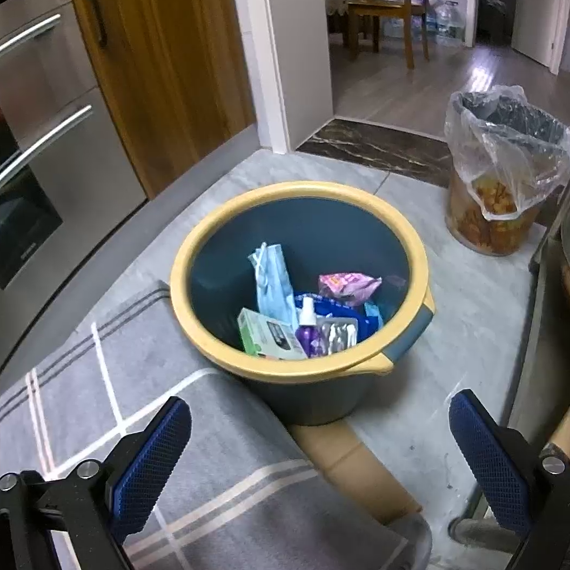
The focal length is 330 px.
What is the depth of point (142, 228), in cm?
71.2
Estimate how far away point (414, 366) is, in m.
0.529
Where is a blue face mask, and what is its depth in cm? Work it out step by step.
Pixel: (274, 289)
Opposite edges: (256, 290), (291, 284)
Size in the image = sqrt((291 - 256)**2 + (290 - 284)**2) = 36 px
Actual size ~ 4.8 cm
Distance = focal length * actual size / size in the image = 330 * 4.8 / 36 = 44.0 cm
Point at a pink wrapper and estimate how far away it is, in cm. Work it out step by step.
Pixel: (352, 289)
Opposite edges: (319, 288), (373, 291)
Size in the image = sqrt((373 - 319)**2 + (291 - 288)**2) = 54 px
Actual size ~ 7.2 cm
Distance = focal length * actual size / size in the image = 330 * 7.2 / 54 = 44.0 cm
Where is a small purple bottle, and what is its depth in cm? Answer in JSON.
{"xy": [307, 333], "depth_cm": 43.0}
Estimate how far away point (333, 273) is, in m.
0.485
